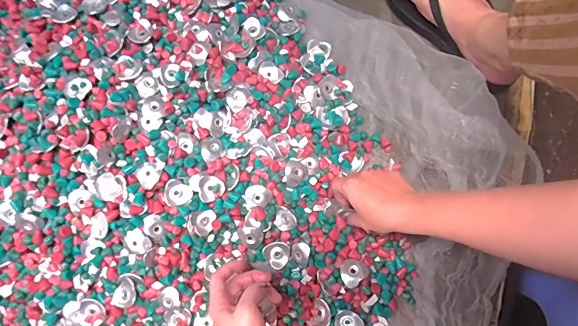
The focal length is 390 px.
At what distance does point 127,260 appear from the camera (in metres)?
0.502

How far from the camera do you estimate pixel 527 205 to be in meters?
0.329

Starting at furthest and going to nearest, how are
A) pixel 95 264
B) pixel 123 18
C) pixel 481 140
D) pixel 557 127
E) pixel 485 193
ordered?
pixel 557 127 > pixel 123 18 > pixel 95 264 > pixel 481 140 > pixel 485 193

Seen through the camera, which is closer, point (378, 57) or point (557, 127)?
point (378, 57)

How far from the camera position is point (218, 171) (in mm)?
523

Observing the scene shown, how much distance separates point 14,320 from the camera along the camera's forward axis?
1.692ft

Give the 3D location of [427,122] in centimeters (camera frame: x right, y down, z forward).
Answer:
(16.9, -4.9, 47.2)

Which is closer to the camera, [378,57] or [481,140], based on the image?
[481,140]

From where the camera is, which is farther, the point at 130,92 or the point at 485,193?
the point at 130,92

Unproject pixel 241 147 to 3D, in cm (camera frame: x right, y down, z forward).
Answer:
(-6.5, -2.1, 52.7)

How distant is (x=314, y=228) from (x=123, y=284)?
0.260 metres

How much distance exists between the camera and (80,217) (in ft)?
1.633

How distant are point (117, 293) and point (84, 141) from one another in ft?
0.656

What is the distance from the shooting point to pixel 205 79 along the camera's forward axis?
538 millimetres

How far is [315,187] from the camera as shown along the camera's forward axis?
542 mm

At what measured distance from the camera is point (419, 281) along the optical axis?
0.514m

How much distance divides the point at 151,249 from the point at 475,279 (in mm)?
422

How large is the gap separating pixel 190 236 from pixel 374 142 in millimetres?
289

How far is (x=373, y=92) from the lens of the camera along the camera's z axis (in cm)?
54.5

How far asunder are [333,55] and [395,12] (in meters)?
0.120

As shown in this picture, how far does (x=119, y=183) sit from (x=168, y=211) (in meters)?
0.072

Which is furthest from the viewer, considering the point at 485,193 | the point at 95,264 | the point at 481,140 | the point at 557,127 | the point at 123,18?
the point at 557,127

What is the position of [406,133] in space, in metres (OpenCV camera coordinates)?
(0.155, -0.039, 0.509)
